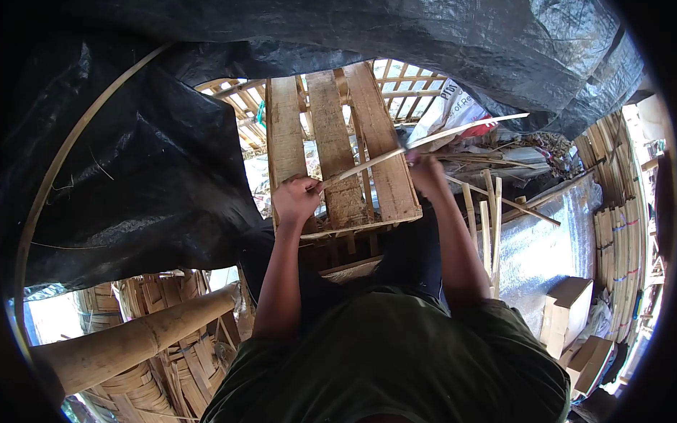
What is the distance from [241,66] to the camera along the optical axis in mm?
532

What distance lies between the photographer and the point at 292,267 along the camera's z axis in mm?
417

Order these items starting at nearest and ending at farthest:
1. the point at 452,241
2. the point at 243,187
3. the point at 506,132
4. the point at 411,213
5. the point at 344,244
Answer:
the point at 452,241, the point at 411,213, the point at 344,244, the point at 243,187, the point at 506,132

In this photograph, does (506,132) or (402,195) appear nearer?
(402,195)

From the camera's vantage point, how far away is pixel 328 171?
52.6 cm

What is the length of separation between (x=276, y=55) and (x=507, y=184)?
1.62 meters

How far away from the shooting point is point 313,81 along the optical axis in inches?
22.53

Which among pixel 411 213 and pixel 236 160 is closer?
pixel 411 213

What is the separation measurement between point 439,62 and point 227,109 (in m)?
0.70

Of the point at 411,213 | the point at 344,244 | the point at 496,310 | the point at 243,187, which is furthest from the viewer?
the point at 243,187

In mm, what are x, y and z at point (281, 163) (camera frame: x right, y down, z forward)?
(-141, -118, 525)

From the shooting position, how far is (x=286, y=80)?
575mm

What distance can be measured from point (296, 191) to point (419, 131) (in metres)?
0.85

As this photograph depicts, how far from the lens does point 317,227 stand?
48.8 centimetres

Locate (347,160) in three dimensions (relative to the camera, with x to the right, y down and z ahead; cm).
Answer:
(2.1, -12.5, 53.3)

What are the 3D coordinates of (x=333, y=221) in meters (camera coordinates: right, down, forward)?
(-0.011, 0.023, 0.495)

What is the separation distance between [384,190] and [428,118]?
2.317 ft

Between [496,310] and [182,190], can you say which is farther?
[182,190]

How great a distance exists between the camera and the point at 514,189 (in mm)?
1246

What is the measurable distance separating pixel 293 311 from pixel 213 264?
1.552 feet

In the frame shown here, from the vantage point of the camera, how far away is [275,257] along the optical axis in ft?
1.37

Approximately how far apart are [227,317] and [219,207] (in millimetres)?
405

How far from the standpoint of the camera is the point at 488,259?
0.61 m
